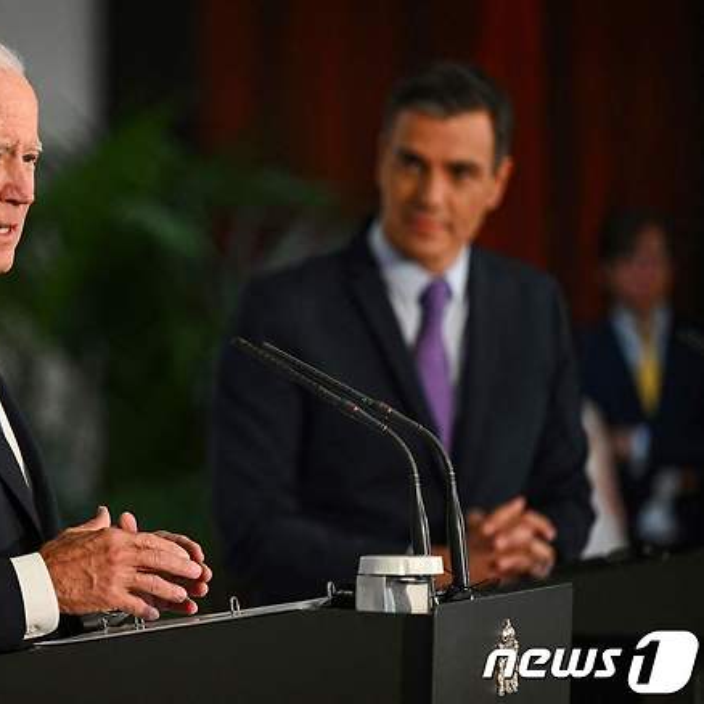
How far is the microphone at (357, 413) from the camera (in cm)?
844.6
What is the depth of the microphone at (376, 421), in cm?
844.9
